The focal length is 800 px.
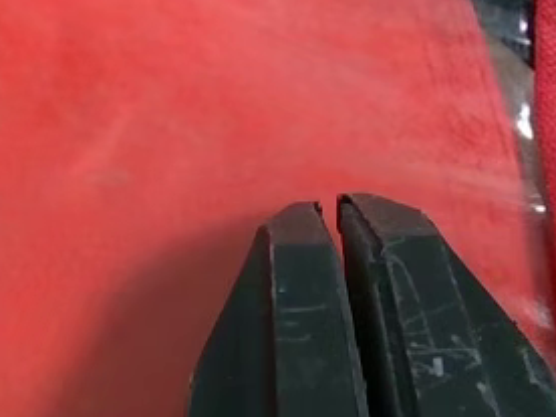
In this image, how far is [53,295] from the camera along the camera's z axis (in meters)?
0.098

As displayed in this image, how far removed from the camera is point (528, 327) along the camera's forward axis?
0.361 feet

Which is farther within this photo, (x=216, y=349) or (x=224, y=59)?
(x=224, y=59)

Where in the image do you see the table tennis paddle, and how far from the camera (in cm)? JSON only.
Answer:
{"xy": [15, 174], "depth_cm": 10.6}

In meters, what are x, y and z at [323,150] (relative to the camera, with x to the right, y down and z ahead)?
(0.007, -0.009, 0.119)

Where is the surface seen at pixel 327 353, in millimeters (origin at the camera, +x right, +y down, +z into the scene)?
(4, 12, 68)

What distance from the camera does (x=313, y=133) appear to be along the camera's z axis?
0.120 meters

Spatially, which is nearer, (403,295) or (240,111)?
(403,295)

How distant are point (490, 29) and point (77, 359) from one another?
9.3 cm

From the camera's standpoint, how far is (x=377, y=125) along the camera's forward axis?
0.124 meters

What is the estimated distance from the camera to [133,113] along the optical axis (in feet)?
0.377

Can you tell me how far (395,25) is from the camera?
0.137 metres

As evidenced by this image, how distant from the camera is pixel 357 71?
0.423ft

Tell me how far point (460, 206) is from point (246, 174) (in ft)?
0.104

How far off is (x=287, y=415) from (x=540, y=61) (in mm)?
97

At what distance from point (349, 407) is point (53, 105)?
69 mm

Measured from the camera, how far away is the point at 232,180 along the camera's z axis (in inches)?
4.41
